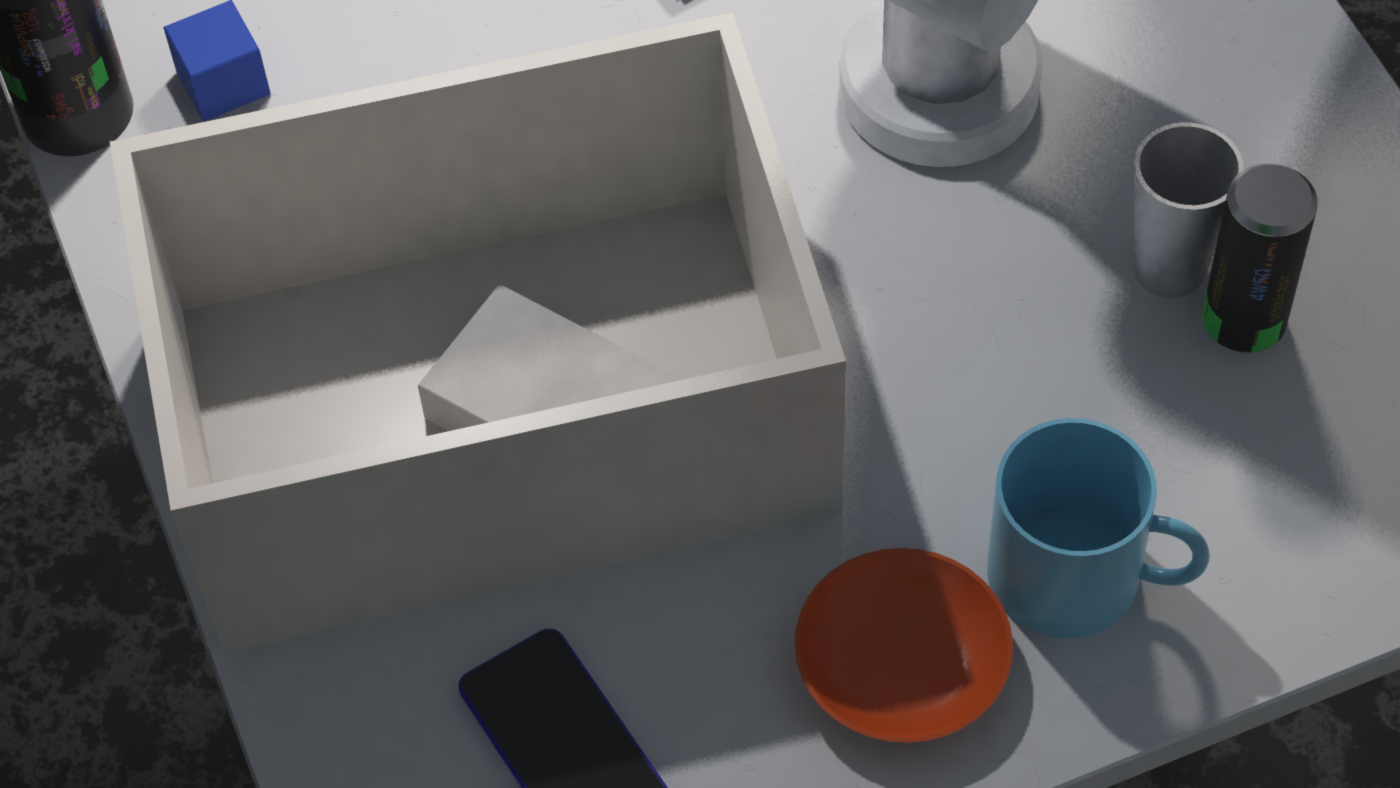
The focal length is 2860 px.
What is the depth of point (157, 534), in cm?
279.8
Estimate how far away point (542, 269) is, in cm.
183.7
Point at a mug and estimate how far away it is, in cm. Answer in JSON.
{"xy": [1078, 510], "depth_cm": 172.9}
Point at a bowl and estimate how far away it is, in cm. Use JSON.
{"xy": [903, 645], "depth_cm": 168.4}
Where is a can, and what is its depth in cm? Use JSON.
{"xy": [1258, 257], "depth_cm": 170.0}
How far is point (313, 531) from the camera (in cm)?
160.9
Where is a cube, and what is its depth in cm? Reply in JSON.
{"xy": [217, 60], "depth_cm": 187.8}
